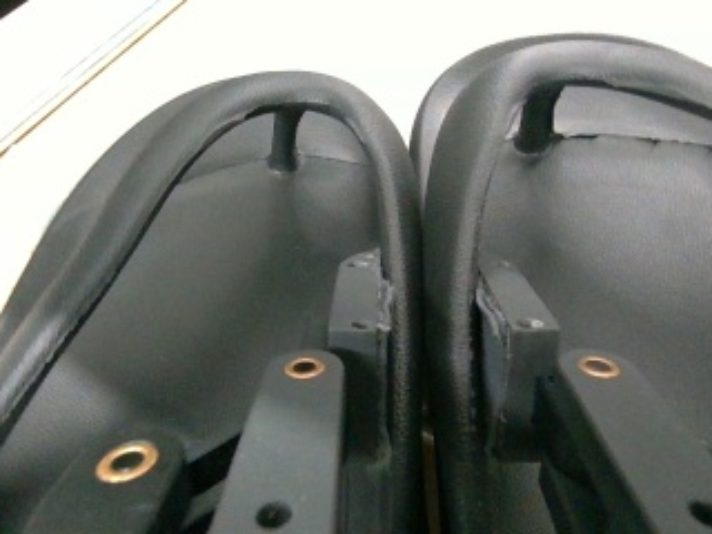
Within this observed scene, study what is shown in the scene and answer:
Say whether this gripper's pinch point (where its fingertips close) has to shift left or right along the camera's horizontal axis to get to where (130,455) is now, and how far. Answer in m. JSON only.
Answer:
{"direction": "left", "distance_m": 0.043}

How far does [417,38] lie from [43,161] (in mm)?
206

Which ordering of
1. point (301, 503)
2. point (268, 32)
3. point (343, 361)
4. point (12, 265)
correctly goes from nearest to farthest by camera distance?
point (301, 503)
point (343, 361)
point (12, 265)
point (268, 32)

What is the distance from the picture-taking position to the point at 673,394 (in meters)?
0.12

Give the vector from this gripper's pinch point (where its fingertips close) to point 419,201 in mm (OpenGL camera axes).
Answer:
(1, 25, -12)

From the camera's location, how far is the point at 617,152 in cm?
17.2

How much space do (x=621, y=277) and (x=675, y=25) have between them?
15.3 cm

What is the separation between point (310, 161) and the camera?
19.4 centimetres

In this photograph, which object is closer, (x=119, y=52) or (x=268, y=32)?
(x=268, y=32)

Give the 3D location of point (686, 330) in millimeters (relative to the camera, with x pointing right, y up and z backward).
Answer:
(96, -18, -134)

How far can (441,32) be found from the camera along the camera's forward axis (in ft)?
0.83

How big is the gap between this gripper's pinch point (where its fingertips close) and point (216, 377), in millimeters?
77

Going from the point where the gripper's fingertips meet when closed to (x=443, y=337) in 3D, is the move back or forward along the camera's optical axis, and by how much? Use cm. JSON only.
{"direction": "back", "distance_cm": 2.1}

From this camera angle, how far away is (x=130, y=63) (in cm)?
29.7

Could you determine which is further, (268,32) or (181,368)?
(268,32)

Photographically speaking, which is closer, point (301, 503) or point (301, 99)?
point (301, 503)

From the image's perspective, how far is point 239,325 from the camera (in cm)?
16.4

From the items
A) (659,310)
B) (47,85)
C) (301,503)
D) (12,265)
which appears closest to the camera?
(301,503)

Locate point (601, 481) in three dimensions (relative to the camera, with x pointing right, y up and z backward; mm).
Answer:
(30, -26, -57)

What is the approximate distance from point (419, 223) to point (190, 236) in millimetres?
102

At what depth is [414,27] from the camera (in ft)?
0.86

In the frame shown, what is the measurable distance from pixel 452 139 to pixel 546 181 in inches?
2.69

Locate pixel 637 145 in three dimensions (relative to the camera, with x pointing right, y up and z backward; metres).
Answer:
(0.104, 0.045, -0.172)

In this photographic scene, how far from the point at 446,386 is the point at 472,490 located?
0.059 ft

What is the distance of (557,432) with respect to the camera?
0.07 meters

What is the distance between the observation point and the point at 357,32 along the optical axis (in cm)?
27.0
